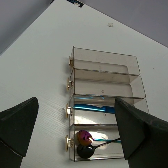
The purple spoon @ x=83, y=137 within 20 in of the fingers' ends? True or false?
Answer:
true
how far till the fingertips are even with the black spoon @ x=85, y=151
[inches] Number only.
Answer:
0.3
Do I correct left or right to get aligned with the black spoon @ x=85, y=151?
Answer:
right
